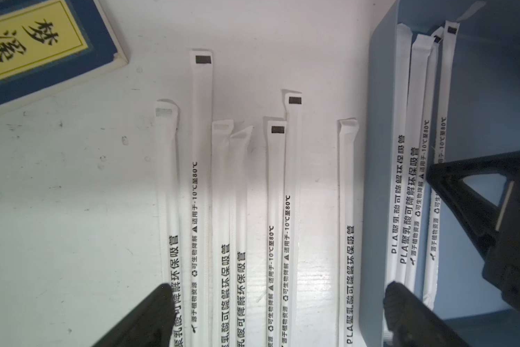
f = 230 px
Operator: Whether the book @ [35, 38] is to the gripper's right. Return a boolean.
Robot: false
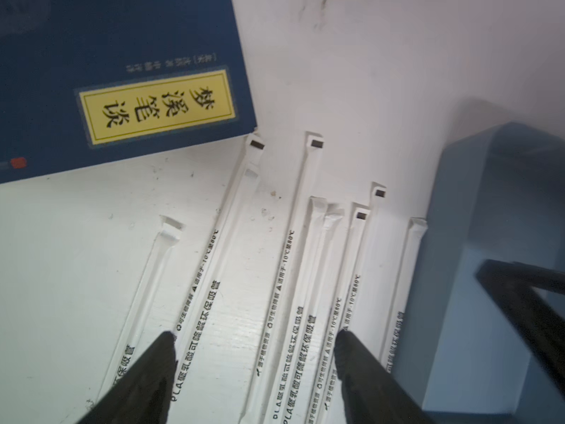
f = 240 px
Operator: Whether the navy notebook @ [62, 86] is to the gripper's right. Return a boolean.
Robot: false
